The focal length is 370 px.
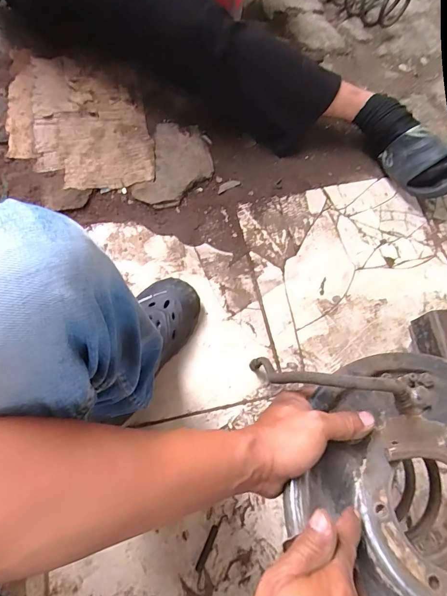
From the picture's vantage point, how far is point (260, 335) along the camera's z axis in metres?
0.681

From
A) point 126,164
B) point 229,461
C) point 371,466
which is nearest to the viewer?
point 229,461

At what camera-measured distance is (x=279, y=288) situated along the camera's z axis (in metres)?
0.713

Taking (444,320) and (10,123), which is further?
(10,123)

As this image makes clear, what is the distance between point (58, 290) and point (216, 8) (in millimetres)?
644

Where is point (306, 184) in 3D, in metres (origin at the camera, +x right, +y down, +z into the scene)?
(0.183, -0.252, 0.804)

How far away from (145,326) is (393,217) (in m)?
0.594

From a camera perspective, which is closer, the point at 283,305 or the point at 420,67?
the point at 283,305

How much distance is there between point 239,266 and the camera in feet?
2.379

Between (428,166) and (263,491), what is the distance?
0.672m

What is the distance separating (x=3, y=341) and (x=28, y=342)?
0.040 feet

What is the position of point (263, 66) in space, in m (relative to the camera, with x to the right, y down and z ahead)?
(0.082, -0.468, 0.719)

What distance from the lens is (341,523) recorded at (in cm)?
29.8

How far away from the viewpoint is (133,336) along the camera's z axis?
0.380 metres

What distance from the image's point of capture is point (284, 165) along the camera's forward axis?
0.814m

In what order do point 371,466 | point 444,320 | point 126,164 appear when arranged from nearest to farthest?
point 371,466
point 444,320
point 126,164

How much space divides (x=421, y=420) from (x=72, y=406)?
318 mm

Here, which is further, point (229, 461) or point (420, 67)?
point (420, 67)

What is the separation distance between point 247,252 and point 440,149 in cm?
41.3

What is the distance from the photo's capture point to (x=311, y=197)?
30.74 inches

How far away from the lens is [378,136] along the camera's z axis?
2.499ft

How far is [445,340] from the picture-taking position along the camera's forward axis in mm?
528

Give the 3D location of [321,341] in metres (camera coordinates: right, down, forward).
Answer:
(0.178, 0.078, 0.683)
